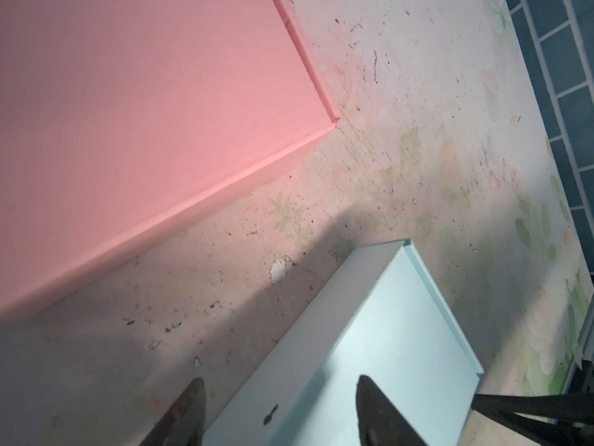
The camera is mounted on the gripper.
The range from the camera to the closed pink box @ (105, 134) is 7.6 cm.
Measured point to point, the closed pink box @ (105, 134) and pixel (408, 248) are 14.8 cm apart.
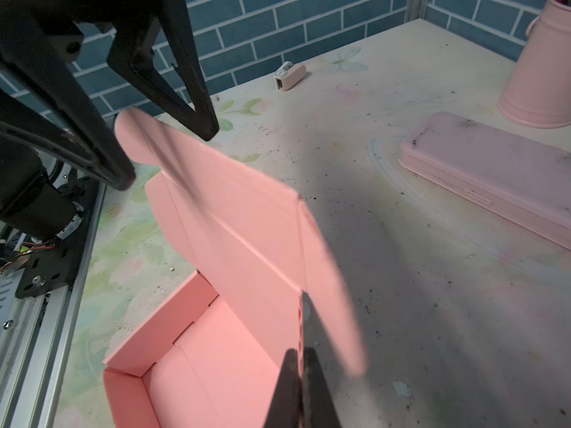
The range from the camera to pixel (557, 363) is 17.0 cm.
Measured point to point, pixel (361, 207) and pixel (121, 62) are 24.8 cm apart.
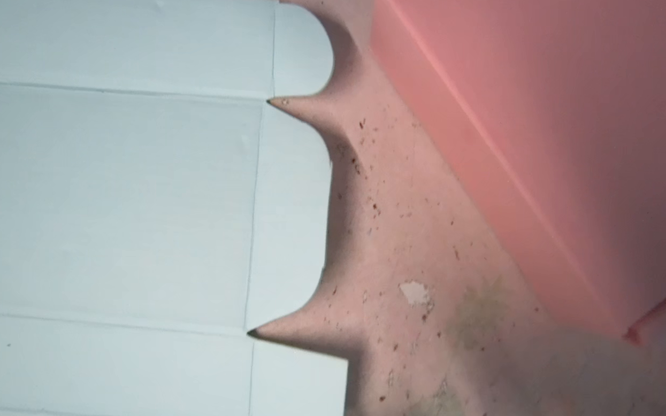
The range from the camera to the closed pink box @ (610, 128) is 12.3 cm.
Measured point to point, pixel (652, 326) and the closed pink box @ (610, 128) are 6.6 cm apart.
